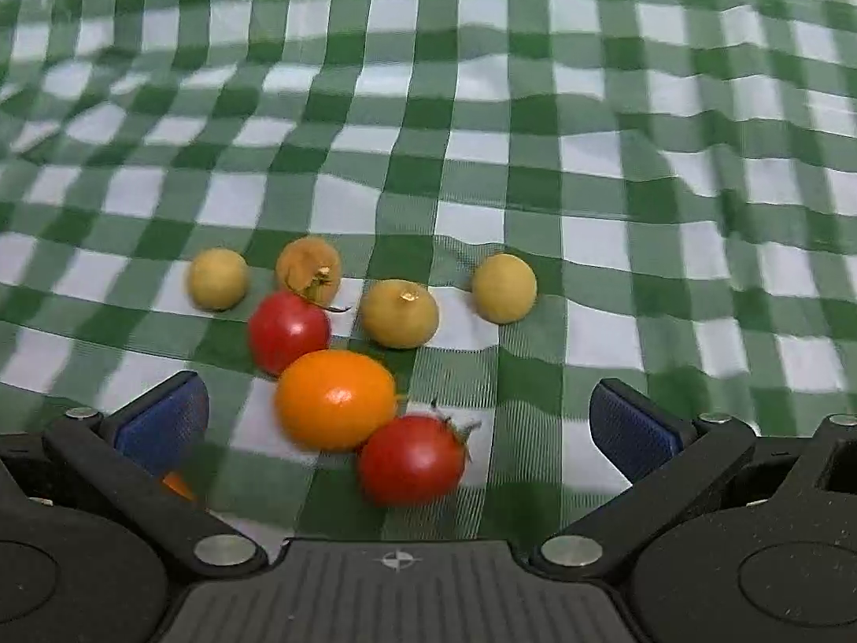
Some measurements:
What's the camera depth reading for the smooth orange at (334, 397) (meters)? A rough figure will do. 0.19
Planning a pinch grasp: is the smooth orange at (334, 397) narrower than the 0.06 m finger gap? Yes
